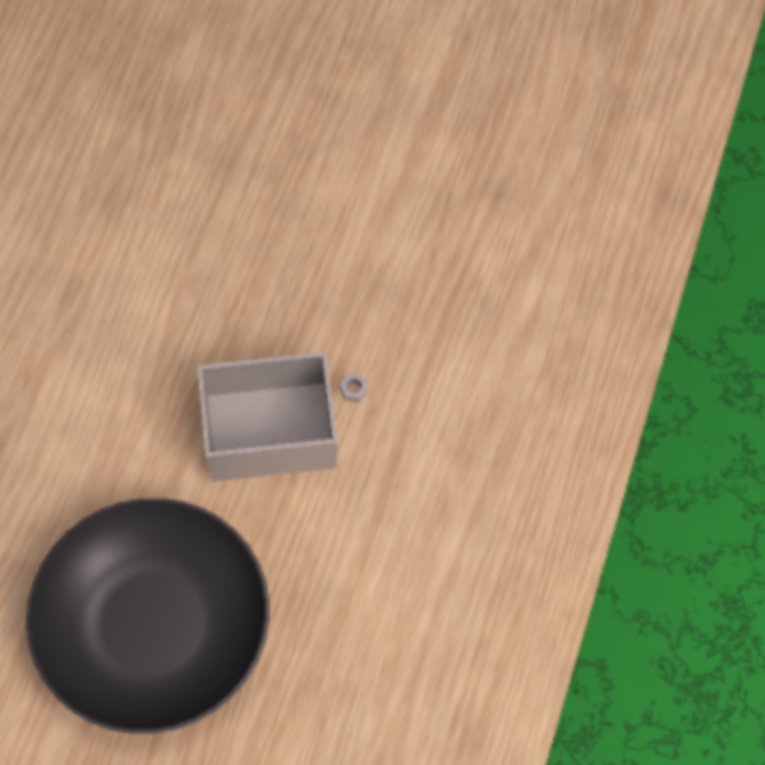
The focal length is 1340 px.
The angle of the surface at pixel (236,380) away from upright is 0 degrees.
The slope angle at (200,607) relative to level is 0 degrees.
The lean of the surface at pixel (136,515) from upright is 39 degrees.
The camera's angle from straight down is 25 degrees.
